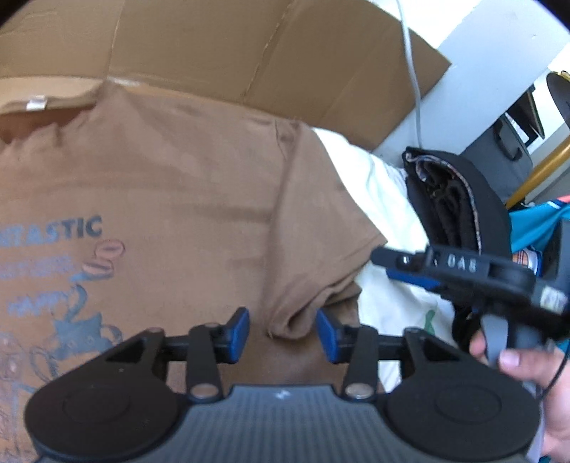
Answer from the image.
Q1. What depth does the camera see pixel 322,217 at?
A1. Approximately 25.1 cm.

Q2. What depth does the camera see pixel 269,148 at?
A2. Approximately 26.8 cm.

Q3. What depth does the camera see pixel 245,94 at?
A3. Approximately 32.2 cm.

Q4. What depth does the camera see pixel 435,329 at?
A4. Approximately 26.2 cm.

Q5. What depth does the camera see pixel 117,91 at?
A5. Approximately 20.0 cm.

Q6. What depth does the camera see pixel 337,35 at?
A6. Approximately 24.4 cm.

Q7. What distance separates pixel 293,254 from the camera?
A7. Roughly 21.4 cm from the viewpoint.

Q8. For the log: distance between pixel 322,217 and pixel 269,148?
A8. Around 9.5 cm.

